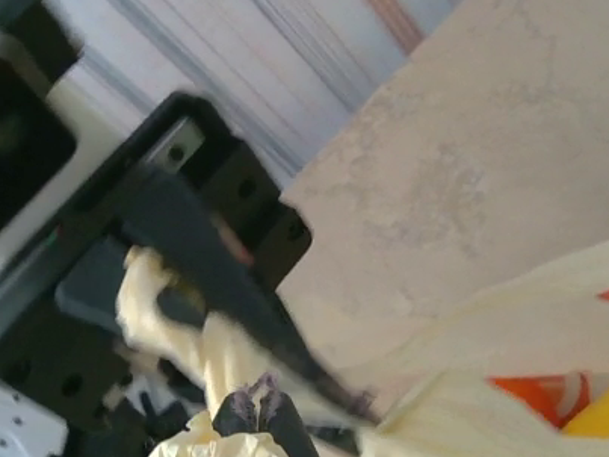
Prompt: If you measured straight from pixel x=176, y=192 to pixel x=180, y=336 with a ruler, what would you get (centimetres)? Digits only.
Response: 4.0

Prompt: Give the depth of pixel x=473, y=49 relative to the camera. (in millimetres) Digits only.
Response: 651

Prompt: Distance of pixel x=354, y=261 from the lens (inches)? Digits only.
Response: 23.0

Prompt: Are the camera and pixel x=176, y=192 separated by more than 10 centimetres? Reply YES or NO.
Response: YES

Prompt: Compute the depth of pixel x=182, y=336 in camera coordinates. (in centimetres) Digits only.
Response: 12.8

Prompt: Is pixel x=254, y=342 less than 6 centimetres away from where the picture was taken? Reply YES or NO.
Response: NO

